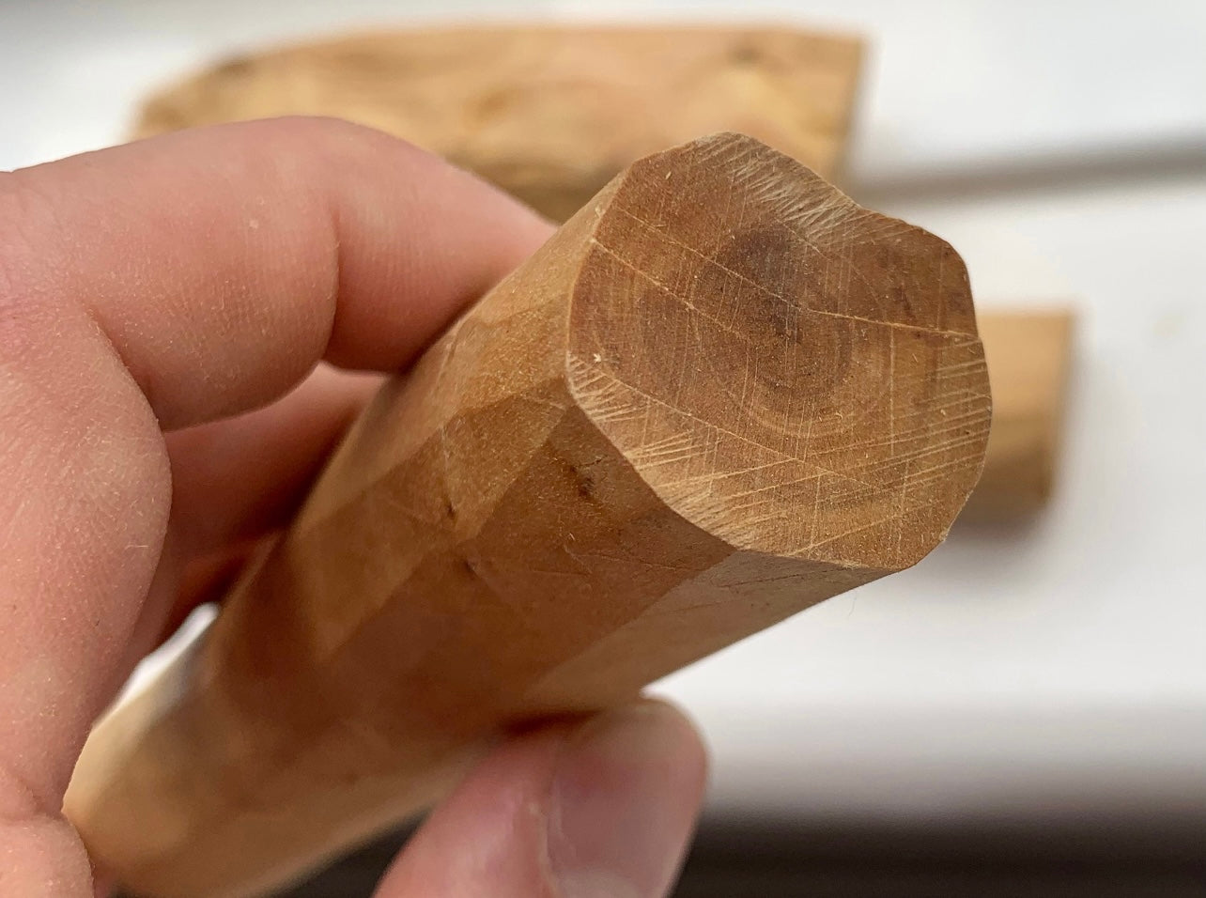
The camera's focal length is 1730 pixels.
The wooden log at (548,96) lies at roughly 23.2 cm from the camera.
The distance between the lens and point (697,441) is 10.1 cm.
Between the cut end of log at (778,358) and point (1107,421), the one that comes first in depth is the cut end of log at (778,358).
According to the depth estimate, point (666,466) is 10.0 cm from the camera.
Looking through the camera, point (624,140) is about 22.5 cm away.
